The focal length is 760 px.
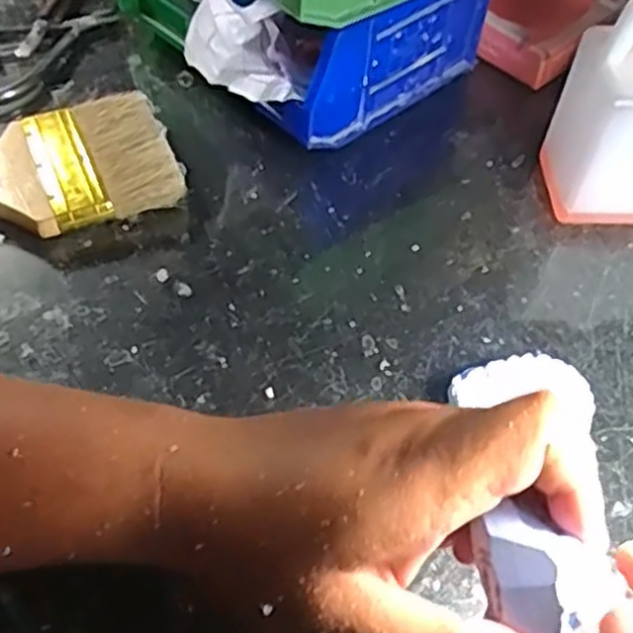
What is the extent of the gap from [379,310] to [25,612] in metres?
0.240

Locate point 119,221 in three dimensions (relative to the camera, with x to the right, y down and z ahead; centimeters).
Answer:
(-11.8, -5.6, 46.2)

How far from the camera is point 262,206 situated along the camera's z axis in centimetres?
48.1

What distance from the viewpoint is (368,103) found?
0.515m

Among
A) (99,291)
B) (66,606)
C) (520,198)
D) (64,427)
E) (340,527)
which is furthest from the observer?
(520,198)

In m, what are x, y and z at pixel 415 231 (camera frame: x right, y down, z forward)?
(0.061, -0.051, 0.473)

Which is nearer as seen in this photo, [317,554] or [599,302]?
[317,554]

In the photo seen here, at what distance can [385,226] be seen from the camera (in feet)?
1.562

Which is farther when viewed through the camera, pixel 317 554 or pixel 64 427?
pixel 64 427

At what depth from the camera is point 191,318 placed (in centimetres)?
42.4

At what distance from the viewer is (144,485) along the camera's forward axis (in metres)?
0.267

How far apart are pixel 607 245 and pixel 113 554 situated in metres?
0.348

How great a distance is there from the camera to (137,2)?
21.74 inches

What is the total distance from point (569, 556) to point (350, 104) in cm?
34.5

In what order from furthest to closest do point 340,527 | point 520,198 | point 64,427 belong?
point 520,198
point 64,427
point 340,527

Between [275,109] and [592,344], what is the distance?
234 mm

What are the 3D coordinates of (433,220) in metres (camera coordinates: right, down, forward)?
(0.073, -0.059, 0.480)

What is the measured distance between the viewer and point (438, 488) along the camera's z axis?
229 mm

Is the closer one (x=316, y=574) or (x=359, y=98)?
(x=316, y=574)

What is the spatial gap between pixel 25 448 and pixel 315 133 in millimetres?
287

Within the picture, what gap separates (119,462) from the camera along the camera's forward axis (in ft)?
0.885

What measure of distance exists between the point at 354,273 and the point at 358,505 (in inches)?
9.16

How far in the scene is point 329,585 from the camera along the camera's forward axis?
23.8 centimetres
